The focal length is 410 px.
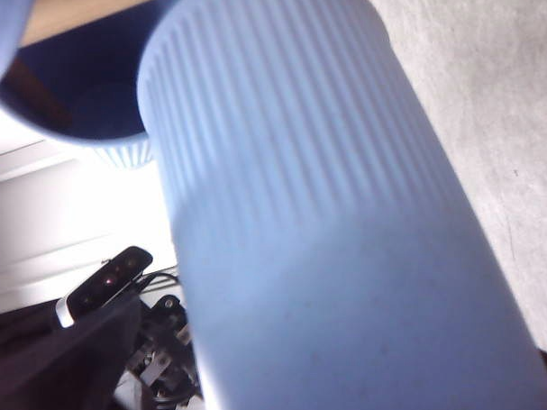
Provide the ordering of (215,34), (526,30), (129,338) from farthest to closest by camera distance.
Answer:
(526,30) → (129,338) → (215,34)

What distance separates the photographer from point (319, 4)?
87mm

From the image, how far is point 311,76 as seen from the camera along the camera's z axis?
8.1cm

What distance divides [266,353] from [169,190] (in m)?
0.043

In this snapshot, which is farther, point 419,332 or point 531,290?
point 531,290

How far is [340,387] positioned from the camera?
0.065m

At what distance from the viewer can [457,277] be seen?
0.071m

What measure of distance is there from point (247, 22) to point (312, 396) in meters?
0.073

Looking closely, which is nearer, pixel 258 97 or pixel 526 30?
pixel 258 97

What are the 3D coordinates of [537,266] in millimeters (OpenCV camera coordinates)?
(191, 44, 293)

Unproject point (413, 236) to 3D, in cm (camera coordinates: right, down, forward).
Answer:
(2.5, 0.6, 7.1)

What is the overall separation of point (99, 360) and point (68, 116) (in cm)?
11.2

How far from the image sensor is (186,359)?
26.7 cm

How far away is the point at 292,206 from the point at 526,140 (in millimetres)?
245

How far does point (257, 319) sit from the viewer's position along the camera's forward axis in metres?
0.072

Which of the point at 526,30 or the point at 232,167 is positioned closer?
the point at 232,167

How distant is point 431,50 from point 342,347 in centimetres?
37.8

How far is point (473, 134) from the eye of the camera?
338 mm

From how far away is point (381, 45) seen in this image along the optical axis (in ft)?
0.298

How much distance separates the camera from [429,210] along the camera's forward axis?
0.075m

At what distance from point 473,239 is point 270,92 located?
48mm

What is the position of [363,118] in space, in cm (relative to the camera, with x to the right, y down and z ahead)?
(1.7, -1.7, 7.9)

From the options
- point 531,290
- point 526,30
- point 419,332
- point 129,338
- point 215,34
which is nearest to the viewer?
point 419,332
